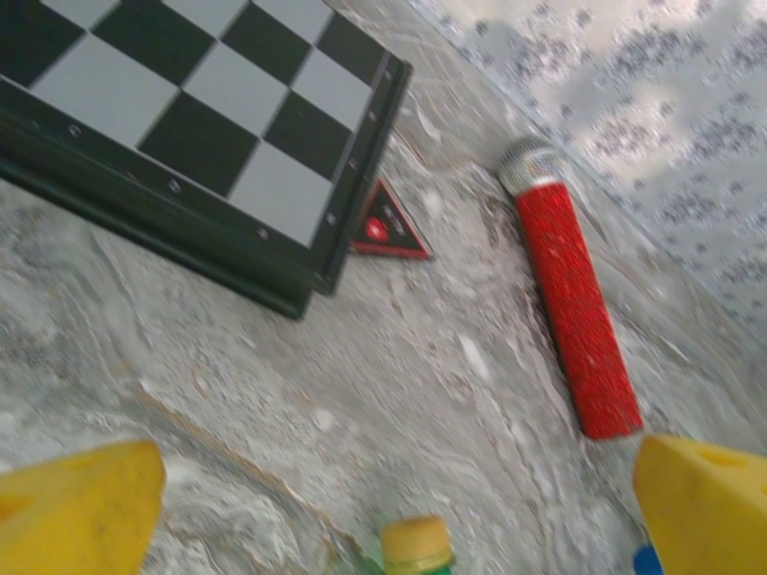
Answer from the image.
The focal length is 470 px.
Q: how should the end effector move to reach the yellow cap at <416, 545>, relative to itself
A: It needs 0.9 cm right, 11.1 cm down and 6.2 cm forward.
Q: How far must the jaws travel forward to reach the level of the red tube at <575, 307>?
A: About 22.7 cm, forward only.
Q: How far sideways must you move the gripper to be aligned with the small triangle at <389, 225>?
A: It comes to 0.3 cm left.
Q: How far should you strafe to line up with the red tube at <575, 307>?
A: It's 12.8 cm right.
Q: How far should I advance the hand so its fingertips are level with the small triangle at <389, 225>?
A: I'd say 21.4 cm.
